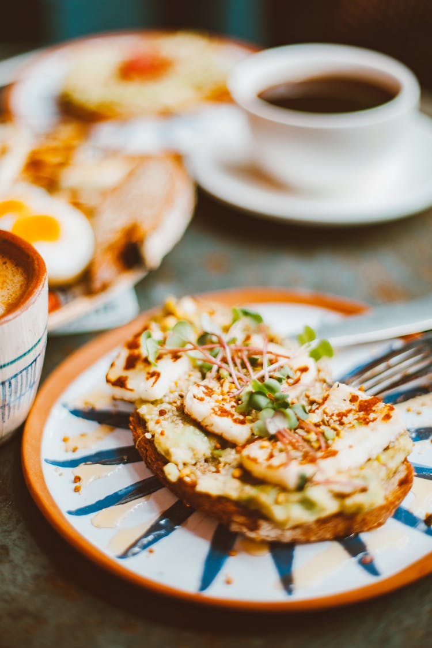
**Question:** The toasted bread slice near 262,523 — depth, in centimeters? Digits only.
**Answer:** 41.3

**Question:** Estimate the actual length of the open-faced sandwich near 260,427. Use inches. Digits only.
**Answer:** 5.8

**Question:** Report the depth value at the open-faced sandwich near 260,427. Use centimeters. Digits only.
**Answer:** 43.7

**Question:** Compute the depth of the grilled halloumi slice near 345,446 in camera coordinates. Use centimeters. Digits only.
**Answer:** 42.2

